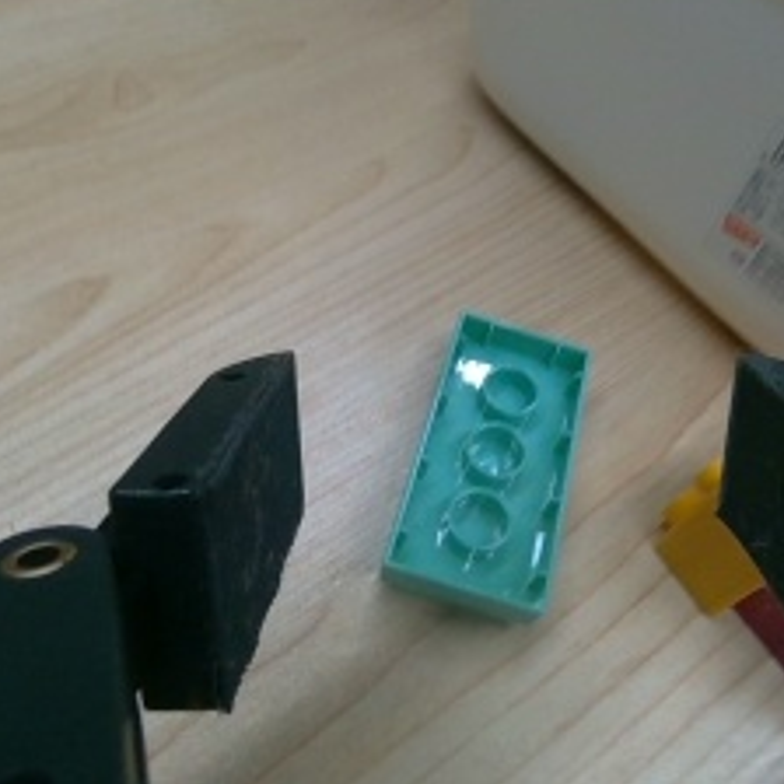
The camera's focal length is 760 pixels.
the teal block @ x=481, y=526 camera range ... 15.3 centimetres
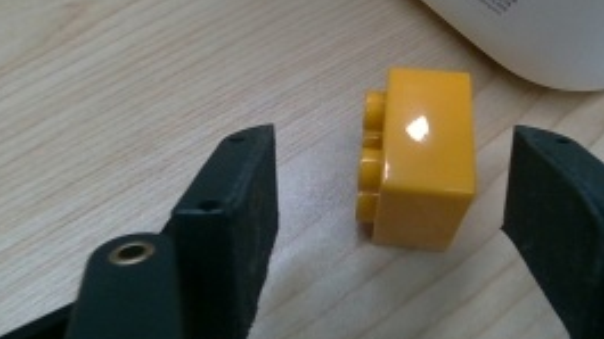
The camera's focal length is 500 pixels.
the orange toy brick @ x=415, y=169 camera range ... 10.0 centimetres
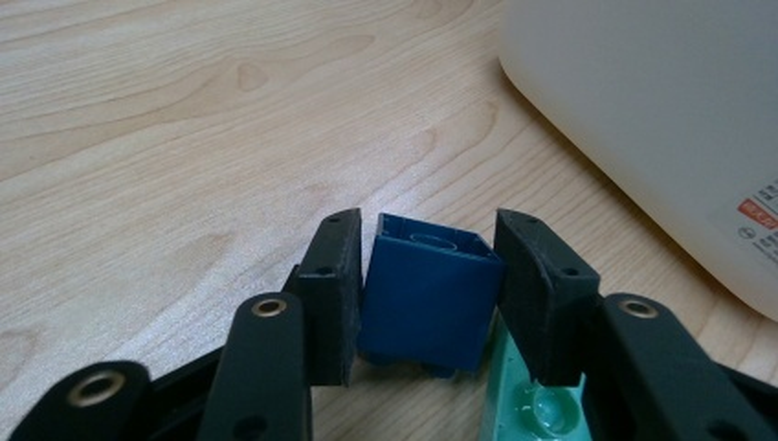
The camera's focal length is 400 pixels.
the blue block @ x=433, y=280 camera range ... 8.2 centimetres
